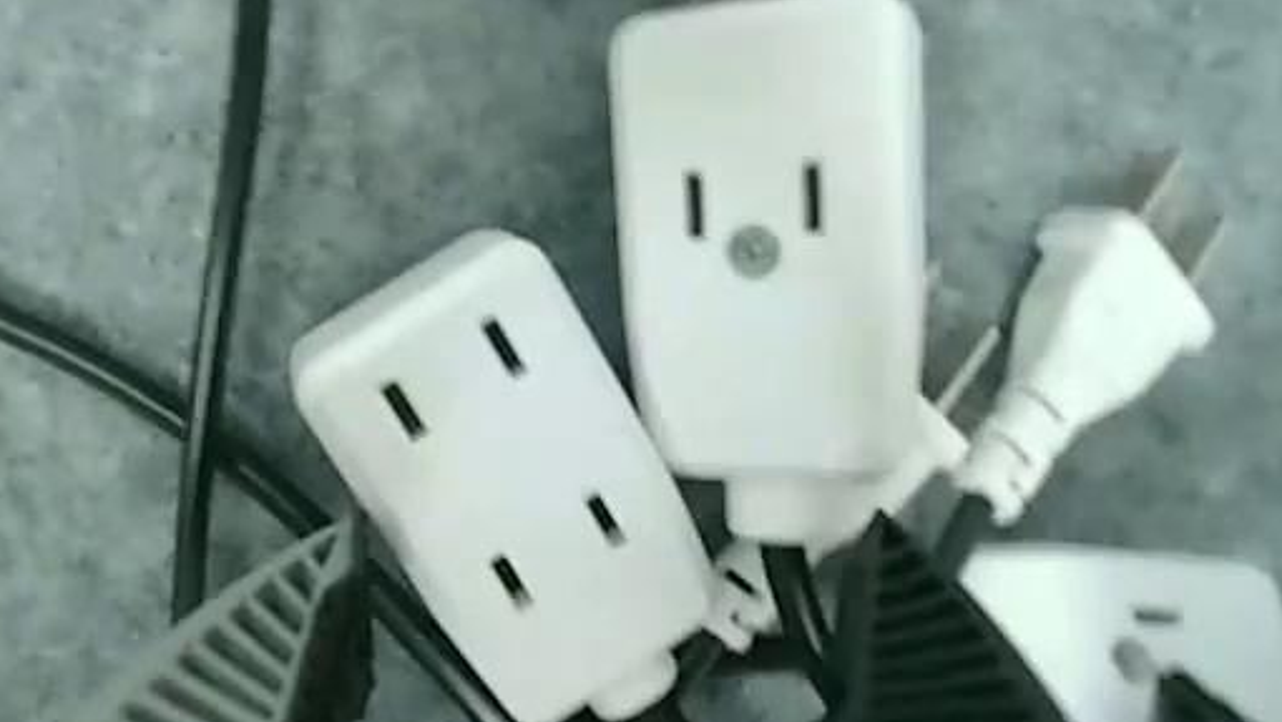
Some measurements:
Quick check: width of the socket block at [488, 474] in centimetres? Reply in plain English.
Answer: Best guess: 3.0 centimeters.
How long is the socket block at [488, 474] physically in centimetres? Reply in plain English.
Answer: Roughly 5.6 centimeters at its longest.
